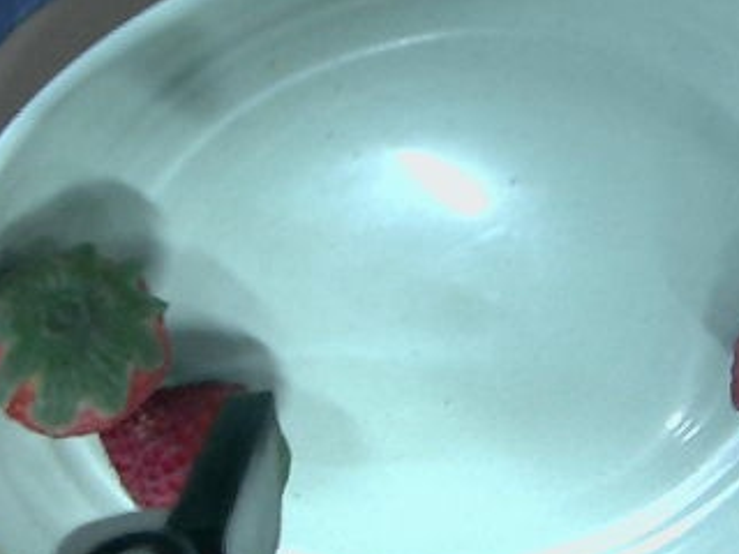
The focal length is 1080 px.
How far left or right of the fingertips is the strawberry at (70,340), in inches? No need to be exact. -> 3in to the left
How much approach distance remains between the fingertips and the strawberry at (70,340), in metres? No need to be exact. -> Around 0.02m
